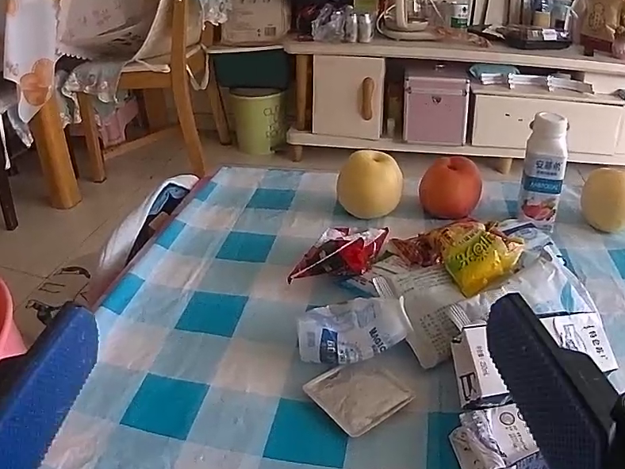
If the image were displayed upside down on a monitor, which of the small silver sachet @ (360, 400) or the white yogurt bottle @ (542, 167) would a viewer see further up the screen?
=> the small silver sachet
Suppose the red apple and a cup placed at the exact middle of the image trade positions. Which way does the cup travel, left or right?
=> right
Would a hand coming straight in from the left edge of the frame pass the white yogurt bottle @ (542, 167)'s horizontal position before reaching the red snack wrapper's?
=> no
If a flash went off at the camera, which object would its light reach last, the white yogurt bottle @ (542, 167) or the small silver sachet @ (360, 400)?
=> the white yogurt bottle
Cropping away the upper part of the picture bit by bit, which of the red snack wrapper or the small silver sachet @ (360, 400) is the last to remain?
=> the small silver sachet
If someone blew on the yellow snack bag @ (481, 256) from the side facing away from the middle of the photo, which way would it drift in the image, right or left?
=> left
